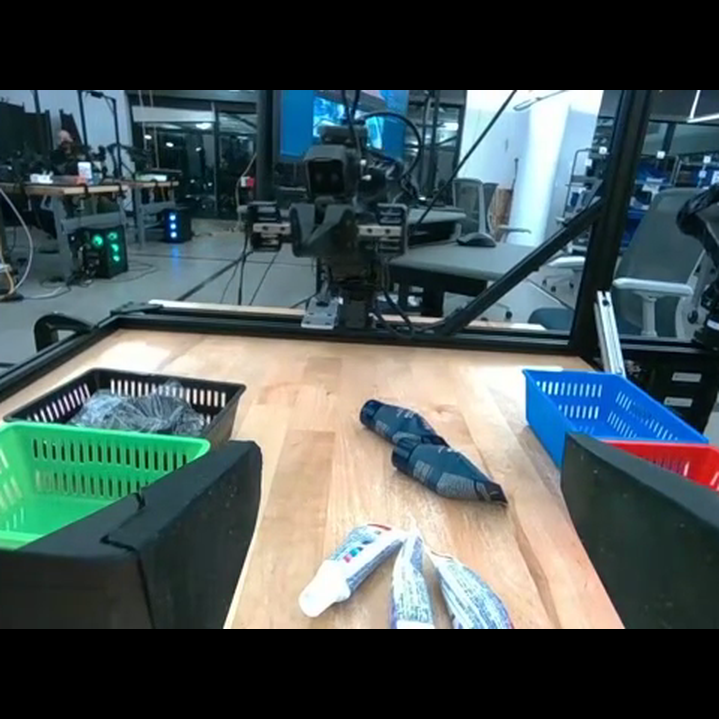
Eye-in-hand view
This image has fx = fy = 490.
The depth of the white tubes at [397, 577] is 28.1 centimeters.
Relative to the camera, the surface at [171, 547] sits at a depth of 6.7 centimeters.
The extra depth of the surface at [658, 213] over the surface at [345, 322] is 108.7 centimeters.
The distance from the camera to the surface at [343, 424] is 49.7 centimeters.
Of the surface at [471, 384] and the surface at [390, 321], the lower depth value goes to the surface at [471, 384].
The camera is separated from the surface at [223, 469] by 8.4 centimeters.
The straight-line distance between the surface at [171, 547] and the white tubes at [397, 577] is 24.2 centimeters.
